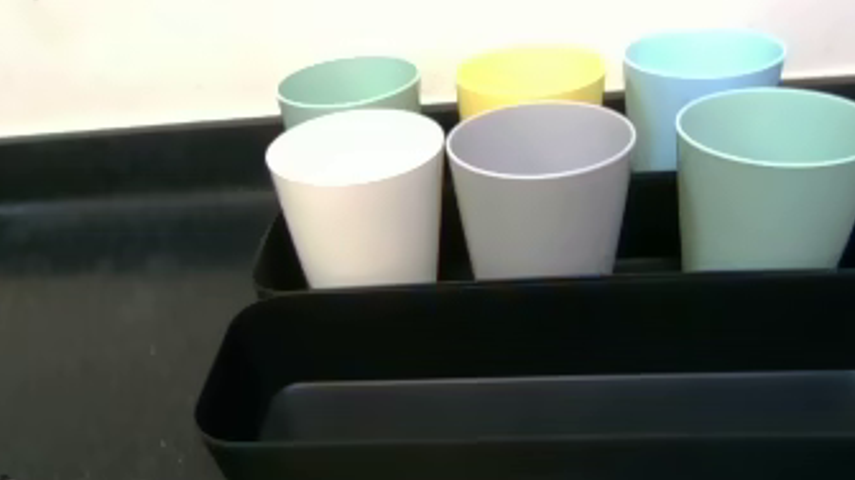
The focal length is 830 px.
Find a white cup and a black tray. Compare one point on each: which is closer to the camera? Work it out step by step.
White cup: pixel (539, 151), depth ≈ 36.2 cm
Black tray: pixel (728, 394), depth ≈ 31.6 cm
Depths: 31.6 < 36.2
Closer: black tray
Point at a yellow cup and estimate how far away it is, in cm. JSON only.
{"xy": [534, 65], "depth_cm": 41.8}
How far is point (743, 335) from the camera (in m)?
0.313
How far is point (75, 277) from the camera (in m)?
0.465
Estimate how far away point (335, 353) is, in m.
0.344
